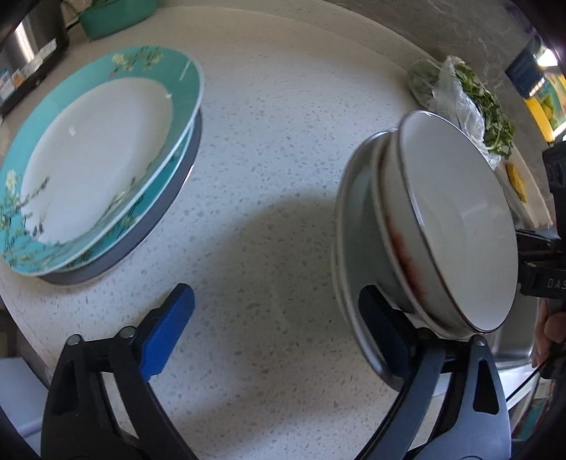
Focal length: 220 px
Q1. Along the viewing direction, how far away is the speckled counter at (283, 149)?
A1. Maybe 7.2 in.

